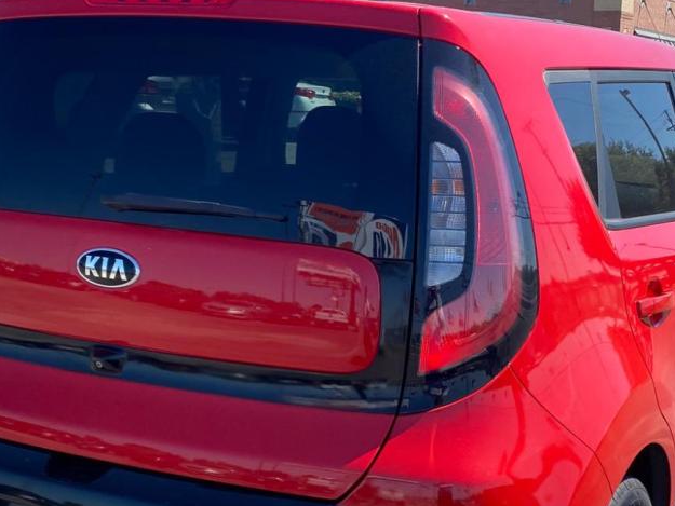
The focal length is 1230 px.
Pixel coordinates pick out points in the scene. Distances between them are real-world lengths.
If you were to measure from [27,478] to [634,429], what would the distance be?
1.39 m

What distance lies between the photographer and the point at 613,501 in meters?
2.74

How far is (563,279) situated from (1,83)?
4.56 feet

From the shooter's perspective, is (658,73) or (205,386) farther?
(658,73)

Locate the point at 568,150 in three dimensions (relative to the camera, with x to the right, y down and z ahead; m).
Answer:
(0.54, -0.24, 2.87)

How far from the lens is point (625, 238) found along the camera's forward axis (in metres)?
3.04

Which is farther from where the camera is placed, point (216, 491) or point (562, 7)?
point (562, 7)

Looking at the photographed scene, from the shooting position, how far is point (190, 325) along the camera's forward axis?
2.60m

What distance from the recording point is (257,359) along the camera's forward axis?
2541 mm

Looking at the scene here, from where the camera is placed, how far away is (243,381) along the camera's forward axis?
2.56m

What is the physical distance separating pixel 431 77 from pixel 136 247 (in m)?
0.72

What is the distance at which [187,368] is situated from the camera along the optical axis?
2616 millimetres

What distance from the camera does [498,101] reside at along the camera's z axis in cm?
266

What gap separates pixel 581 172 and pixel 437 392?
76 cm

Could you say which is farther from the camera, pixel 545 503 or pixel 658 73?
pixel 658 73

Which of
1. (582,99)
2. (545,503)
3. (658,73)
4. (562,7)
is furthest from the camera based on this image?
(562,7)

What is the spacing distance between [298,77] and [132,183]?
1.43 feet

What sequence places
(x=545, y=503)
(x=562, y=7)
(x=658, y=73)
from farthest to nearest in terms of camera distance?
(x=562, y=7) → (x=658, y=73) → (x=545, y=503)

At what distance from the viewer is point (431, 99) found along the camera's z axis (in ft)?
8.40

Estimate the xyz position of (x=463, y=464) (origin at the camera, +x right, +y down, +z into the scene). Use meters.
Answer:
(0.25, 0.42, 2.39)

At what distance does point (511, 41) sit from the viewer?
9.35 ft

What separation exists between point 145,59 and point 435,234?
31.9 inches

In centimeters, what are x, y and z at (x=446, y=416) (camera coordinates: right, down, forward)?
(22, 33, 243)
